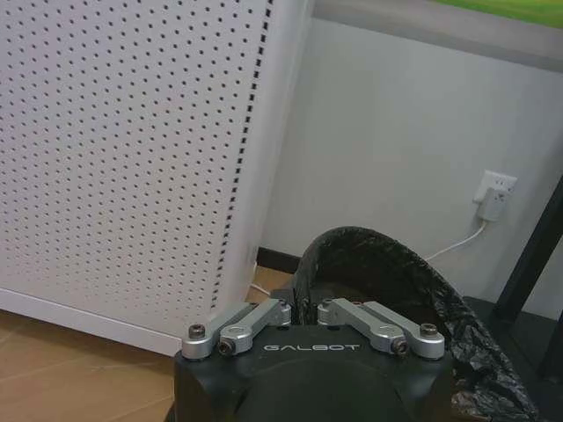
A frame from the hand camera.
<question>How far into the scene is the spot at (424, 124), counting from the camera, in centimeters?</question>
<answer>86.0 centimeters</answer>
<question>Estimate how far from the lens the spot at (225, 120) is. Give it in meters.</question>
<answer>0.434 meters</answer>
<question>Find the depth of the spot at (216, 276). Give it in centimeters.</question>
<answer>51.4 centimeters</answer>
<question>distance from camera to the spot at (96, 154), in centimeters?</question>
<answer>46.6 centimeters</answer>
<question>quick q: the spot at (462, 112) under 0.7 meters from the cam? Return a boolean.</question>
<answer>false</answer>
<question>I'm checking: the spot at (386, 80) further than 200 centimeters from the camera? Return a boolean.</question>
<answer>false</answer>
